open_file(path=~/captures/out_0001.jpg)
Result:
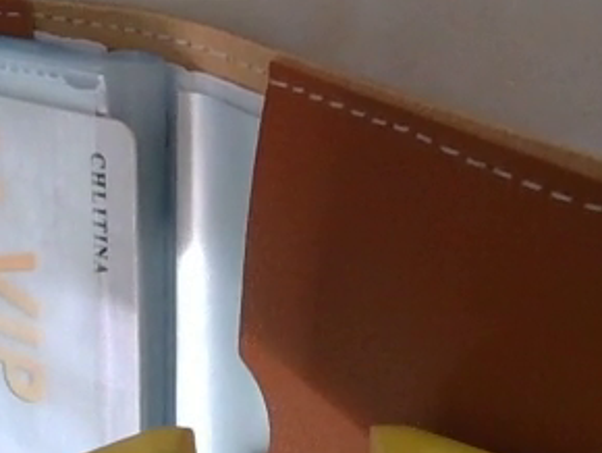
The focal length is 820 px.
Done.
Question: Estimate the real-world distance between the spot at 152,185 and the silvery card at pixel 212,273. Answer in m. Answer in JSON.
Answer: {"estimate_m": 0.016}

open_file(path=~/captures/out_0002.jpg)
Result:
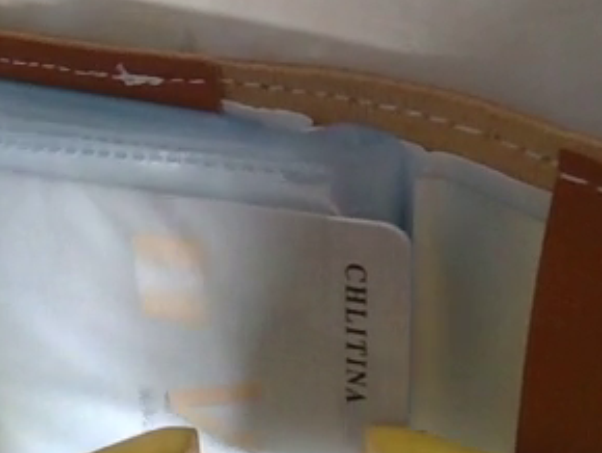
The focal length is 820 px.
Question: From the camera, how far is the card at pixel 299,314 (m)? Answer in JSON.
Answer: {"estimate_m": 0.089}

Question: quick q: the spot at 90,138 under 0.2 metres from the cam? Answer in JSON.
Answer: {"estimate": true}

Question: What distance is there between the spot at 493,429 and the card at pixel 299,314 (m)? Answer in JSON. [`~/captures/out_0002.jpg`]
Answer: {"estimate_m": 0.024}

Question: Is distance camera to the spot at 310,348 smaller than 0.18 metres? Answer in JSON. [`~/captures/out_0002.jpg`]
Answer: {"estimate": true}

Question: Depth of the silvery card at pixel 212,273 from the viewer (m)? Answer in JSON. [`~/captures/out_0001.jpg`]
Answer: {"estimate_m": 0.120}

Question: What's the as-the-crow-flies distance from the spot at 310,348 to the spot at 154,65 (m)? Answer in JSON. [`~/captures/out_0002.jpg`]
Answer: {"estimate_m": 0.039}

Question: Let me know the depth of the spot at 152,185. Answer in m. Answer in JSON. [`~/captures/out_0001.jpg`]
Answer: {"estimate_m": 0.112}

